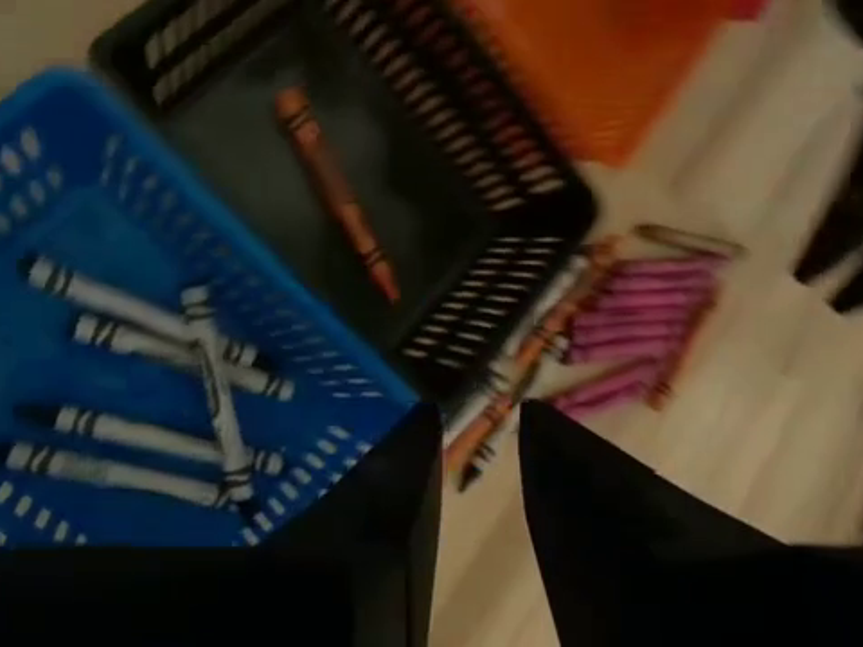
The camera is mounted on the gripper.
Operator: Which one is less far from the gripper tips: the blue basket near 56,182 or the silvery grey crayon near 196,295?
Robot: The silvery grey crayon
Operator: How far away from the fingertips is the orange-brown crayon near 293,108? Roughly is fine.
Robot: About 16cm
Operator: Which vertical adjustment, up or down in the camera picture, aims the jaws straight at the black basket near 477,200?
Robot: Up
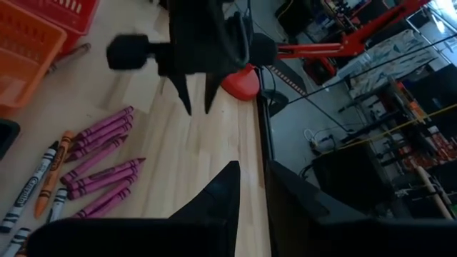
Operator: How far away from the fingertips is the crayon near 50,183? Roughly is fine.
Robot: About 22cm
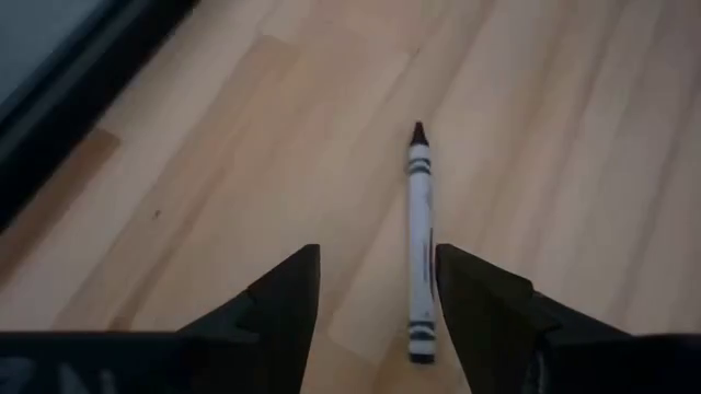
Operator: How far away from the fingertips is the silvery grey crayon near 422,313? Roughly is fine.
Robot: About 3cm
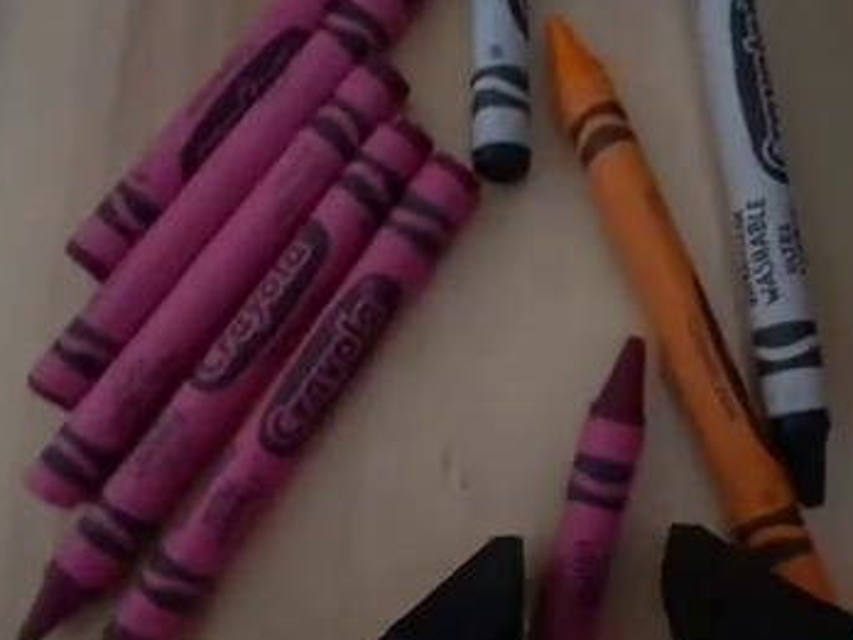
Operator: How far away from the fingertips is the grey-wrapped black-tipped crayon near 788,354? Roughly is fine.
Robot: About 4cm
